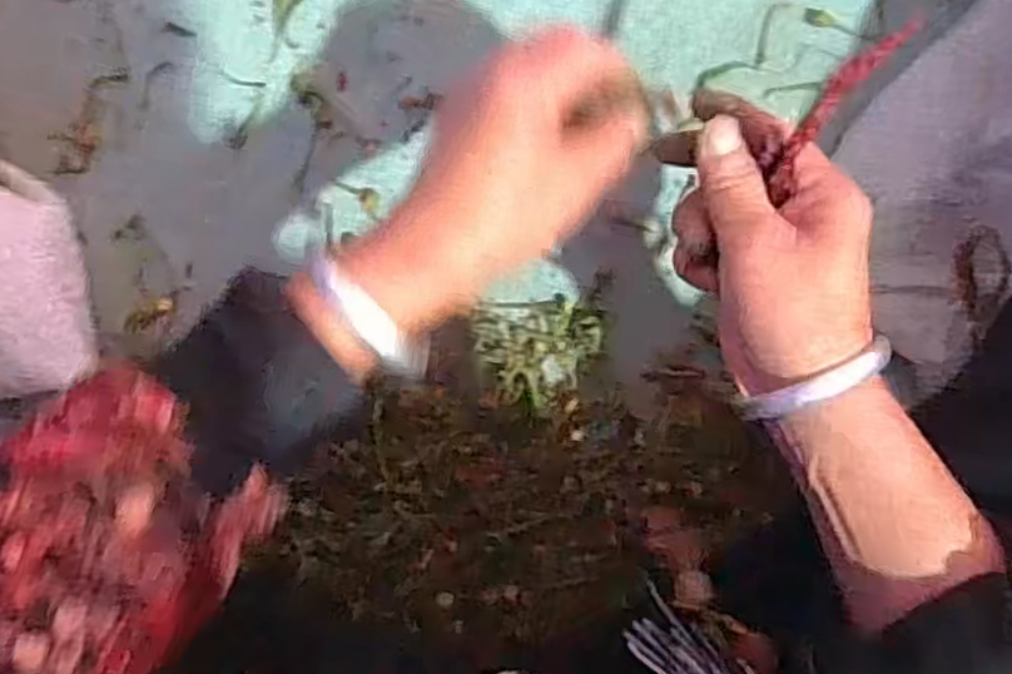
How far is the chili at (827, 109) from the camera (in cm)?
31.1
